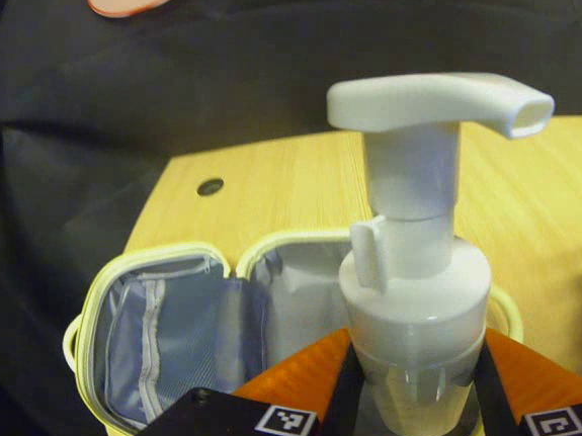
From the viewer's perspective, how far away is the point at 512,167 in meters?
0.487

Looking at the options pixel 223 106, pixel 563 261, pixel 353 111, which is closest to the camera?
pixel 353 111

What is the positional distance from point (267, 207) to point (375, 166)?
0.476m

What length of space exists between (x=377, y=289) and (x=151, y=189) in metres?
0.759

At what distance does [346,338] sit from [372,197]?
8.6 cm

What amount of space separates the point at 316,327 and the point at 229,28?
50.2 centimetres

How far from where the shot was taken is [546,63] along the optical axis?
425 millimetres

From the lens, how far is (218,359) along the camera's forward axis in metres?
0.292

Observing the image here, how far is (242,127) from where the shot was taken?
628 mm

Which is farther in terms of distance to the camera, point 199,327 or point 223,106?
point 223,106

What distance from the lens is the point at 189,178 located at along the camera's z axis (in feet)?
2.136

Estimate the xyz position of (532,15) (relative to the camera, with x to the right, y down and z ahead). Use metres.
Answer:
(0.390, -0.428, 0.352)

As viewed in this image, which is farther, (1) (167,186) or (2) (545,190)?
(1) (167,186)

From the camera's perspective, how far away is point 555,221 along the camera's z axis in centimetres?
37.7

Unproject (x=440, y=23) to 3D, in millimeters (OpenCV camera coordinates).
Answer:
(212, -366, 400)

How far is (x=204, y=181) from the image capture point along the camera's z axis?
63.1cm

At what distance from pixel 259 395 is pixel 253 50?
54.0cm

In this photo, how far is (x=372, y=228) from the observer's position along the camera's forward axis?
0.078 metres

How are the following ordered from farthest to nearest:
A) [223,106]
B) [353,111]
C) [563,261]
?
[223,106] > [563,261] > [353,111]

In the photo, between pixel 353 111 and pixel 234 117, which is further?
pixel 234 117

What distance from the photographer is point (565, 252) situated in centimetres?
33.3

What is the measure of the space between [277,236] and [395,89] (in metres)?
0.341

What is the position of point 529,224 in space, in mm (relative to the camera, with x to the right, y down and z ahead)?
(353, 16, 389)
